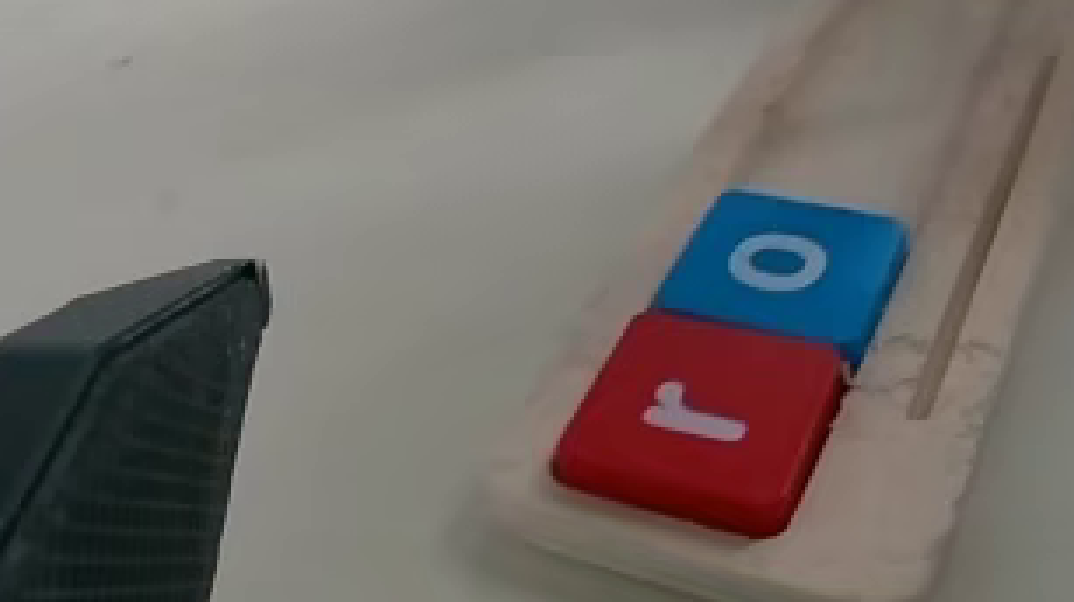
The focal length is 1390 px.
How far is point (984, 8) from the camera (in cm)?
27.5
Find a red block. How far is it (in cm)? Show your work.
Pixel: (701, 425)
Edges: (592, 386), (818, 450)
Span in pixels = sqrt((818 - 592)^2 + (450 - 386)^2) = 235 px
Actual span: about 3.1 cm
Distance from the camera = focal length * actual span / span in pixels = 1390 * 3.1 / 235 = 18.3 cm
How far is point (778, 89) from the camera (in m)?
0.259
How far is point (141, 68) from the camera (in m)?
0.307
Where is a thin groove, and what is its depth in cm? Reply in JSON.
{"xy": [1023, 138], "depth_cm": 23.8}
